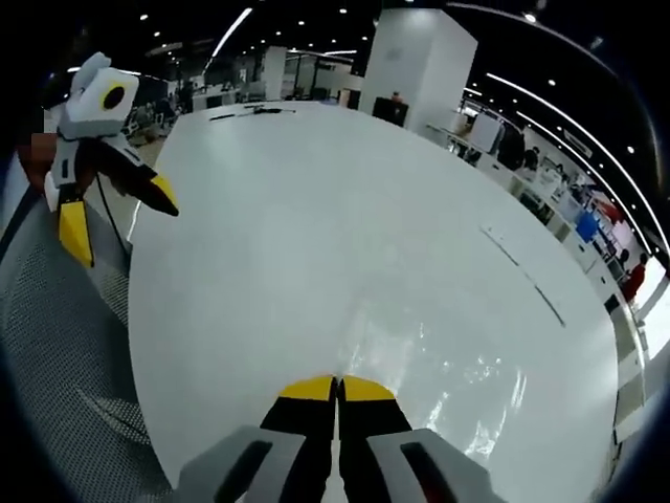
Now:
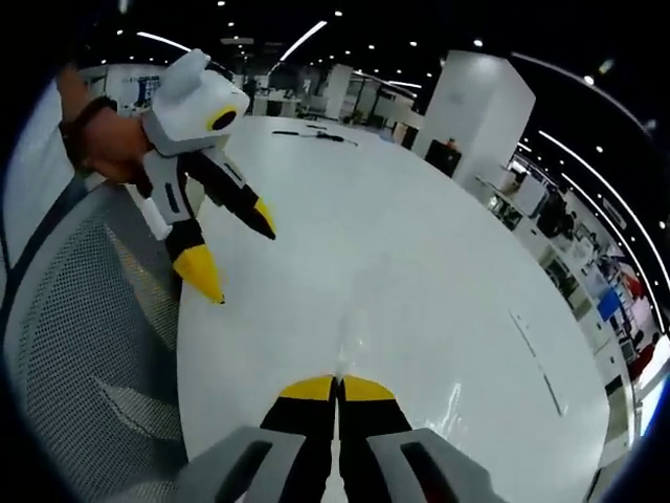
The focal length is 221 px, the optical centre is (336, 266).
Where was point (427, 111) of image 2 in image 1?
[366, 72]
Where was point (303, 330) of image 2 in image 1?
[244, 268]
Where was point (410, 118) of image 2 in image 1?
[351, 82]
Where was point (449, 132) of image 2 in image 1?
[392, 87]
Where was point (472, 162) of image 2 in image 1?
[421, 111]
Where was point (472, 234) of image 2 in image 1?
[425, 165]
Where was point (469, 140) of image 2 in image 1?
[414, 91]
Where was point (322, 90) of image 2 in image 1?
[259, 75]
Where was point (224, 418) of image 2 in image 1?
[174, 376]
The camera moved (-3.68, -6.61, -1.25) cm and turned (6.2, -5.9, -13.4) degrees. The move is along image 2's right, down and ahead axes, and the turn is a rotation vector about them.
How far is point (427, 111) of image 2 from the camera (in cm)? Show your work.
In image 1: (366, 72)
Lens distortion: too large to triangulate
Depth: about 221.2 cm
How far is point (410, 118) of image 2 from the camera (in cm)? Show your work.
In image 1: (351, 82)
Lens distortion: too large to triangulate
Depth: about 438.0 cm
